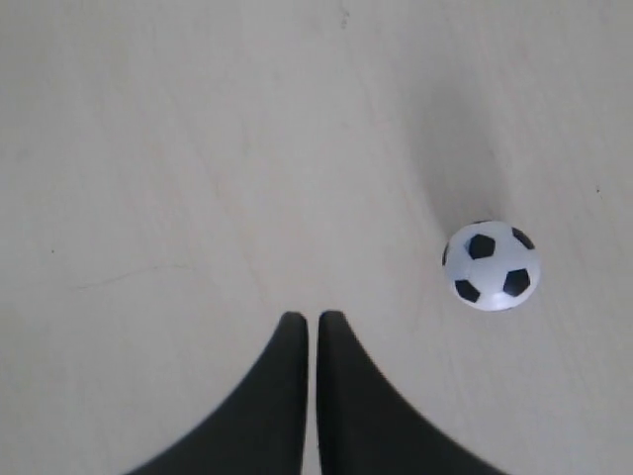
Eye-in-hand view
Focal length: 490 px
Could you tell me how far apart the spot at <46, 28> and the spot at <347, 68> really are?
15.7 cm
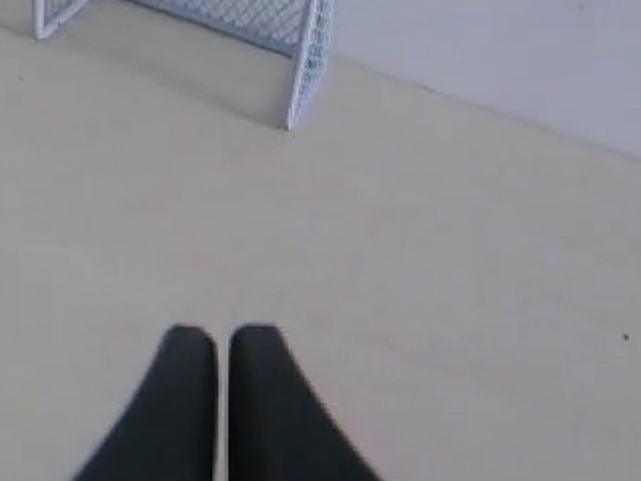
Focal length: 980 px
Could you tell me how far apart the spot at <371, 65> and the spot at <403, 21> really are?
4.8 cm
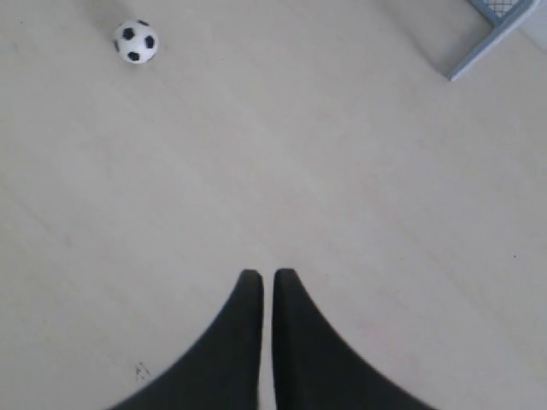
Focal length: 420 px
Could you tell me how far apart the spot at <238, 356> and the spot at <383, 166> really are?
32.5 cm
